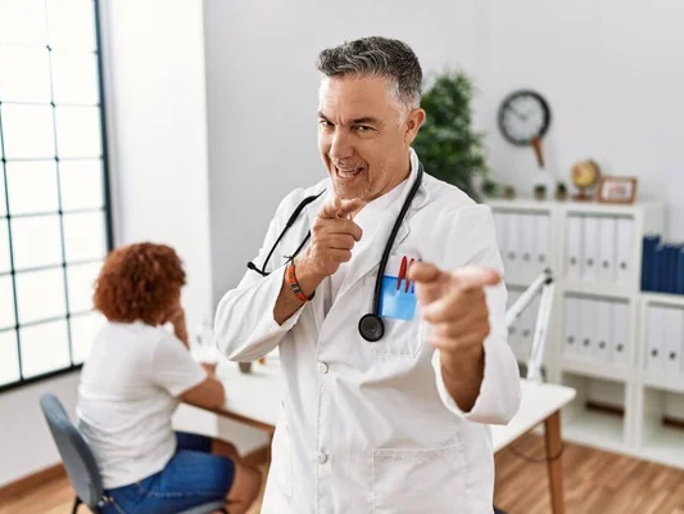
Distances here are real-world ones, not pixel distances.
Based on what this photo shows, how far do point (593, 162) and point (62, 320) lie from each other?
3.02 m

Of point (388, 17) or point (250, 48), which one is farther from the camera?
point (388, 17)

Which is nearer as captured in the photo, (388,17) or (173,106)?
(173,106)

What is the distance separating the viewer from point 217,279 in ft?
11.7

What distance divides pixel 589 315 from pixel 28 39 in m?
3.14

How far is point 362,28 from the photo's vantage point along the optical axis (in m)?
4.08

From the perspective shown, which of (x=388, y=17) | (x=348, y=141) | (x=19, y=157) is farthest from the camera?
(x=388, y=17)

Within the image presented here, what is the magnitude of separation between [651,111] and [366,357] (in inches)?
136

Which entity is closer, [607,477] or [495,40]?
[607,477]

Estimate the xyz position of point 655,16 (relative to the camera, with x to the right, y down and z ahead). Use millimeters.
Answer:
(1724, -1324, 4063)

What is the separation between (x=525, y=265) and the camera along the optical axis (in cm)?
425

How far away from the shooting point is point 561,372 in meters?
4.20

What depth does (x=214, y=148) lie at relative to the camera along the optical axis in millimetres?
3433

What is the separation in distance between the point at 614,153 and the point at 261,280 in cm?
347

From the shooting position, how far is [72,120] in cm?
361

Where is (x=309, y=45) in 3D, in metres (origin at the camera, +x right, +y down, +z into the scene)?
(-0.16, -1.08, 3.78)

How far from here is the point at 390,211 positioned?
135 cm

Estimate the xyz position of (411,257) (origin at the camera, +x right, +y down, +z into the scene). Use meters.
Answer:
(0.12, 0.00, 1.30)

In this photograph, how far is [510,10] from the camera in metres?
4.66

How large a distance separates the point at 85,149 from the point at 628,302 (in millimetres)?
2901

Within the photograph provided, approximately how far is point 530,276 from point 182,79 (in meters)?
2.18

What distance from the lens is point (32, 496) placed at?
11.1ft

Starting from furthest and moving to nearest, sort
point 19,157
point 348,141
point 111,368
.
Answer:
1. point 19,157
2. point 111,368
3. point 348,141
